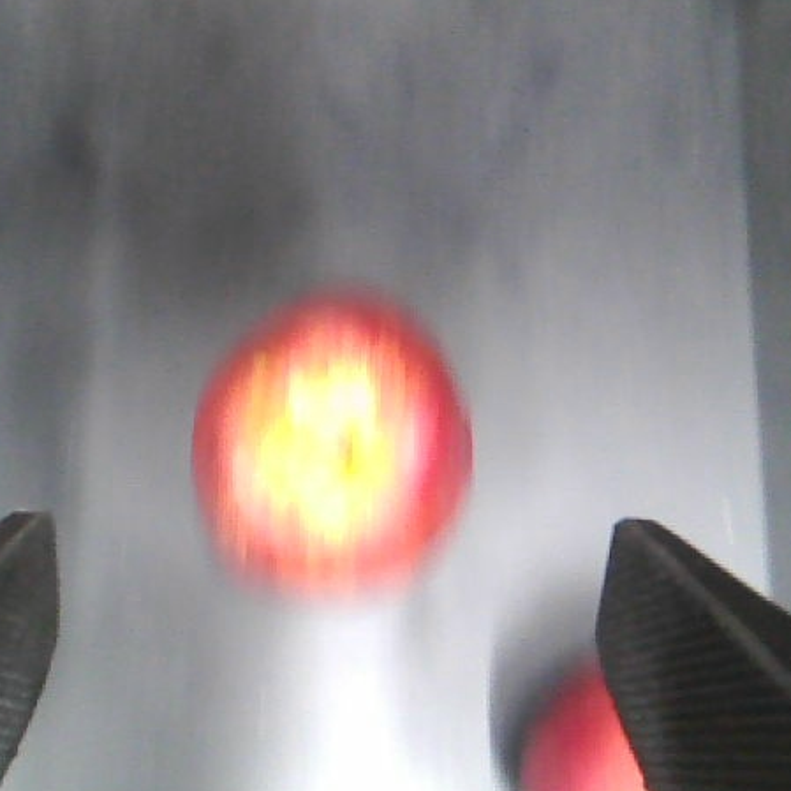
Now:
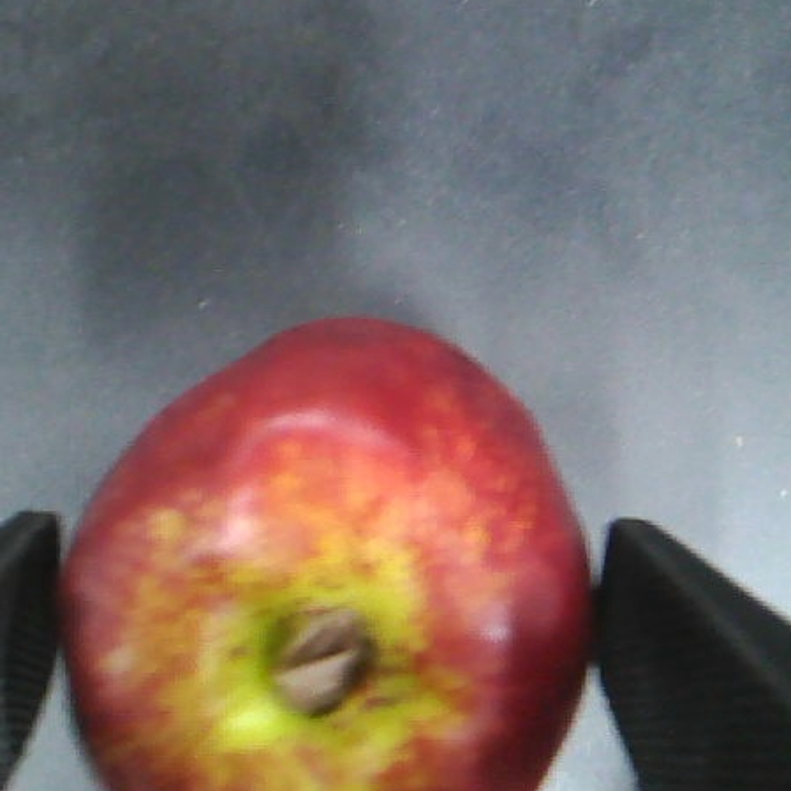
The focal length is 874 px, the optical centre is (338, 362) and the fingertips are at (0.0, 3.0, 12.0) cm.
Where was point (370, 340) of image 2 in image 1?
[346, 302]
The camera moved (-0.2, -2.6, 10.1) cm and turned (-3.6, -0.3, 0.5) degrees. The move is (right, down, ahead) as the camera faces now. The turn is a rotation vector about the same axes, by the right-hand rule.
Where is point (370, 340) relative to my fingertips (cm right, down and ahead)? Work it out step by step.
Match in image 1: (346, 302)
Lens distortion: small
Without the rotation = (346, 302) rotated by (3.6, 0.3, -0.5) degrees = (350, 246)
Parallax in y = 246 − 340 = -94 px
Pixels from centre = 246 − 362 = -116 px
Depth = (focal length × move down − pixels from centre × move ahead) / parallax = (874 × (-2.6) − (-116) × 10.1) / (-94) = (-2272.4 − (-1171.6)) / (-94) = -1100.8 / (-94) = 11.7 cm
Right of the camera = (x − centre x) × depth / focal length = (370 − 338) × 11.7 / 874 = 0.4 cm
Down from the camera = (y − centre y) × depth / focal length = (340 − 362) × 11.7 / 874 = -0.3 cm
Offset = (right, down, depth) − fingertips = (0.4, -0.3, 11.7) − (0.0, 3.0, 12.0) = (0.4, -3.3, -0.3) cm
Between the fingers? no
